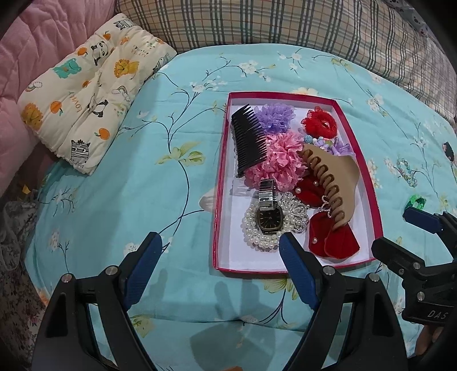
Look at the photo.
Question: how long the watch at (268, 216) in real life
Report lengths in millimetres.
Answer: 63 millimetres.

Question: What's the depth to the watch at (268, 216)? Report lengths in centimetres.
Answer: 18.9 centimetres.

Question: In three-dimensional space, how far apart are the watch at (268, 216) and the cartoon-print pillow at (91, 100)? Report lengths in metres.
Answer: 0.388 metres.

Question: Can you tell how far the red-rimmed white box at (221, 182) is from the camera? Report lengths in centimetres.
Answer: 20.6 centimetres.

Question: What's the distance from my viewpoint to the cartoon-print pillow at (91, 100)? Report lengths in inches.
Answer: 10.2 inches.

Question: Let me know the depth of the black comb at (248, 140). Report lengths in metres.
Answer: 0.230 metres.

